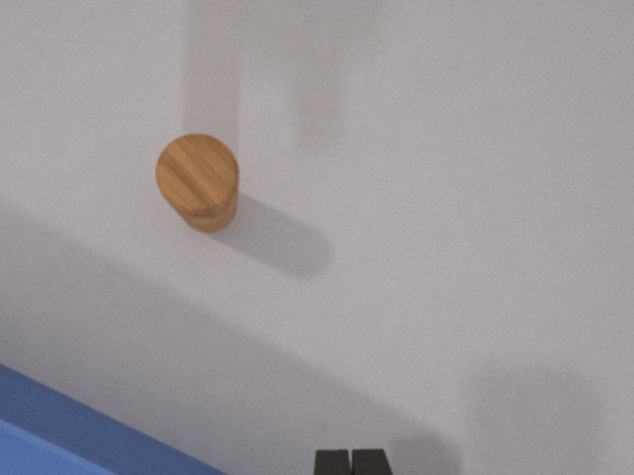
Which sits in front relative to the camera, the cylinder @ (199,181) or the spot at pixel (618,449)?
In the depth comparison of the cylinder @ (199,181) and the spot at pixel (618,449), the closer one is the cylinder @ (199,181).
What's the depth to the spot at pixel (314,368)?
In camera coordinates, the spot at pixel (314,368) has a depth of 20 centimeters.
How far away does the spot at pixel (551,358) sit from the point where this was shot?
In this image, the depth of the spot at pixel (551,358) is roughly 22 centimeters.
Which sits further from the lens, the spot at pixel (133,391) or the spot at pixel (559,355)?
Between the spot at pixel (559,355) and the spot at pixel (133,391), the object deeper in the scene is the spot at pixel (559,355).
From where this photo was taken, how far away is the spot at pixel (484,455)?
The distance from the camera to the spot at pixel (484,455) is 21 centimeters.
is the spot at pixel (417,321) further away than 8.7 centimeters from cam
Yep.
